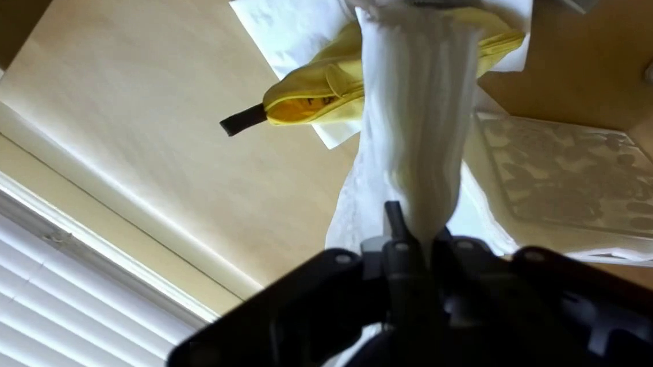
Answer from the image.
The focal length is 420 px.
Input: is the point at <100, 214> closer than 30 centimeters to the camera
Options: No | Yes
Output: No
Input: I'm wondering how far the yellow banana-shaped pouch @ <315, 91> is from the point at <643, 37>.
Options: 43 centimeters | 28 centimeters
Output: 28 centimeters
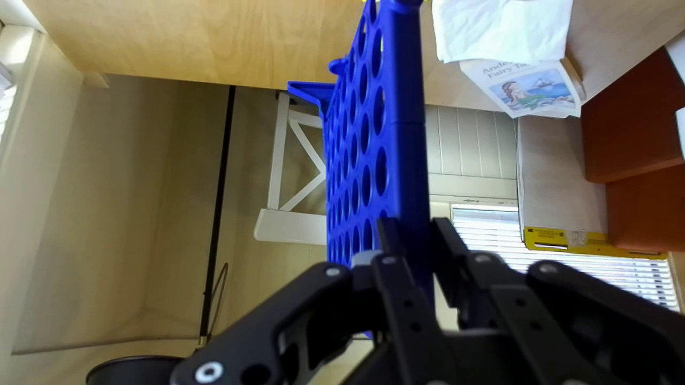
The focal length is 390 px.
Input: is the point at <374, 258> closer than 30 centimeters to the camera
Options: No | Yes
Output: Yes
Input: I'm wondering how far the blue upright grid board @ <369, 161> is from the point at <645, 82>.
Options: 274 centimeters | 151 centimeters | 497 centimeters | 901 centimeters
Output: 151 centimeters
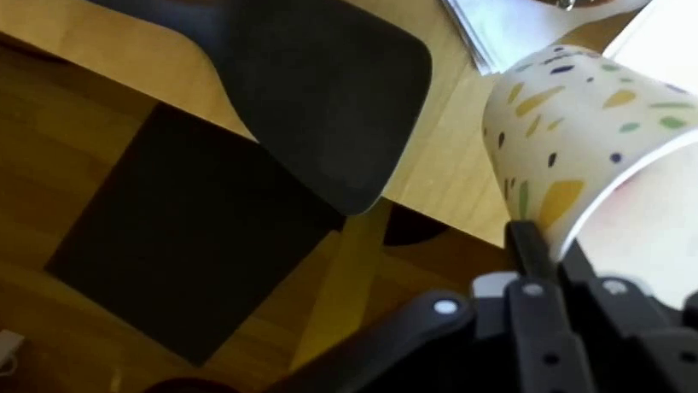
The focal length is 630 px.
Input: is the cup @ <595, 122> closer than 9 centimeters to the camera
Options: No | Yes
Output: No
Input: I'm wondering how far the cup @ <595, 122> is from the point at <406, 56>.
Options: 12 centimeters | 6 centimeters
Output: 12 centimeters
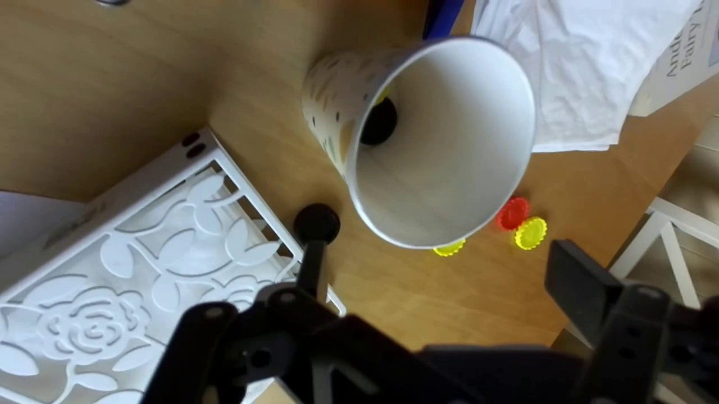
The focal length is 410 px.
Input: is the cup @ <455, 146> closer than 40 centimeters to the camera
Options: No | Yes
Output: Yes
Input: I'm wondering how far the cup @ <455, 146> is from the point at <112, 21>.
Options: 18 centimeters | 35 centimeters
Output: 18 centimeters
